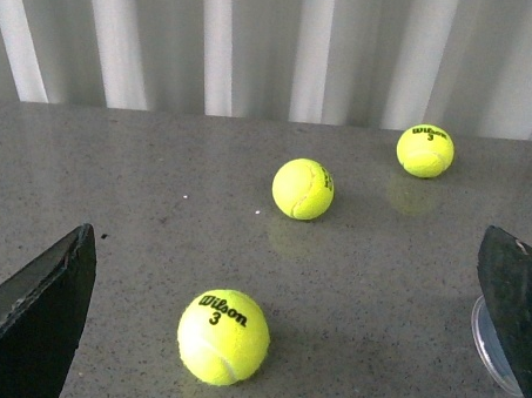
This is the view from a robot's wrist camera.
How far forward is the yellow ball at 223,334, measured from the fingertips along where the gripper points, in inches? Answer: 5.4 in forward.
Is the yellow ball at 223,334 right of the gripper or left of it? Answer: Left, no doubt.
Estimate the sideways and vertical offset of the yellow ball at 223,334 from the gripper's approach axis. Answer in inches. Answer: You'd move 0.8 in left and 8.0 in down.
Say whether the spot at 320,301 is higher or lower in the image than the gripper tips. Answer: In the image, the spot at 320,301 appears lower than the gripper tips.
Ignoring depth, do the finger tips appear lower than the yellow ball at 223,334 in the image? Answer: No.
